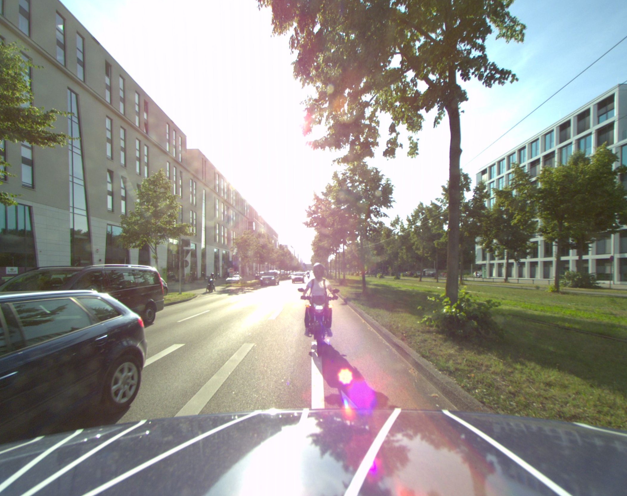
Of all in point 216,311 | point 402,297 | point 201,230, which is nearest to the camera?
point 216,311

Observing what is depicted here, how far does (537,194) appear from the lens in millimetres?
16661

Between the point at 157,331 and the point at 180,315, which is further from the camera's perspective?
the point at 180,315

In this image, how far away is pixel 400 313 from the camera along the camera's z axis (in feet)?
29.4

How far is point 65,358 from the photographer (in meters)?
2.38

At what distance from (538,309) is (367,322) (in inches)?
281

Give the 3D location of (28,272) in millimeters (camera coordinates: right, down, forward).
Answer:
(-22168, 1913, 20363)

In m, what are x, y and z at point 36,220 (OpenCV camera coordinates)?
(-22.01, -2.15, 21.23)

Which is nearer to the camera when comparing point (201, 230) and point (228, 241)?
point (201, 230)

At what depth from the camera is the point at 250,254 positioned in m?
36.4

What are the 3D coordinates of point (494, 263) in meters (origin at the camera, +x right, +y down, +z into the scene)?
(37.75, 3.50, 57.63)

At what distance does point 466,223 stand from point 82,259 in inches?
1442

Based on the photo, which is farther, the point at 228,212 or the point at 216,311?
the point at 228,212

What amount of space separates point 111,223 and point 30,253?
9.12 meters

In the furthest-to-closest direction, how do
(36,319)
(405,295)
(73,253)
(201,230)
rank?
(201,230) > (73,253) > (405,295) > (36,319)

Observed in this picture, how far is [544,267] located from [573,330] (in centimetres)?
4940

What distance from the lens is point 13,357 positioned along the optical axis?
203cm

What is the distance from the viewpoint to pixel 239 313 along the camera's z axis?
11.1 m

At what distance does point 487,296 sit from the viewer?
49.8ft

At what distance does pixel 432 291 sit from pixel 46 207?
3102cm

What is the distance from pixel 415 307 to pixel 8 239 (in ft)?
90.9

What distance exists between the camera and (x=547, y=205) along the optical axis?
1623 centimetres

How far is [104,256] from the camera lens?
27960 mm
